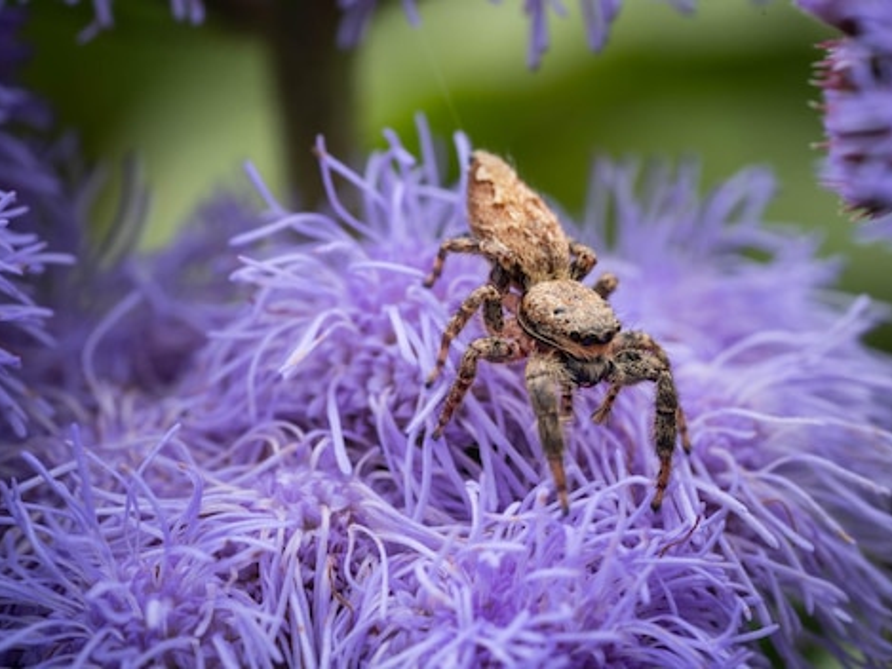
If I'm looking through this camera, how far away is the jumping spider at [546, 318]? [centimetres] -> Close to 6 centimetres.
